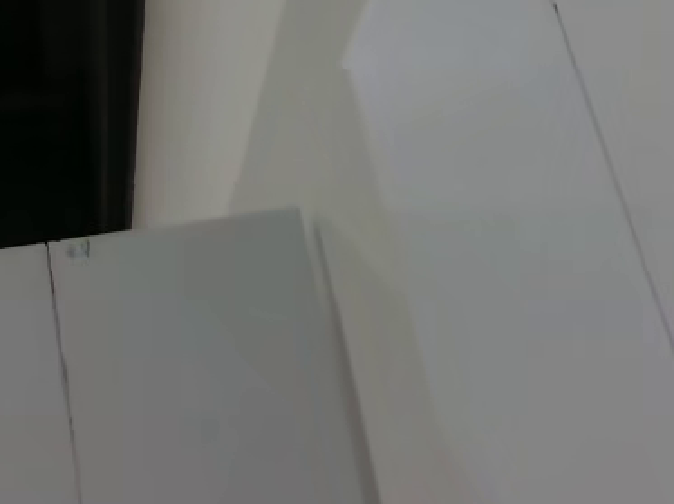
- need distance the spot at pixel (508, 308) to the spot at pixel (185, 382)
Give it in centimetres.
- The distance is about 71.9 cm.
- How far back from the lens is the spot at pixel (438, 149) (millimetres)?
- 944 mm, roughly.
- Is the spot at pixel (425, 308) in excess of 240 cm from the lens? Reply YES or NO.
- NO
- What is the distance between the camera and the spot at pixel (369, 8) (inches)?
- 41.7 in from the camera.
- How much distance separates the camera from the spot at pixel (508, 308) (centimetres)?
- 85.7 cm, roughly.
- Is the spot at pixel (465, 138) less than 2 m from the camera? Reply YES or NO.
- YES
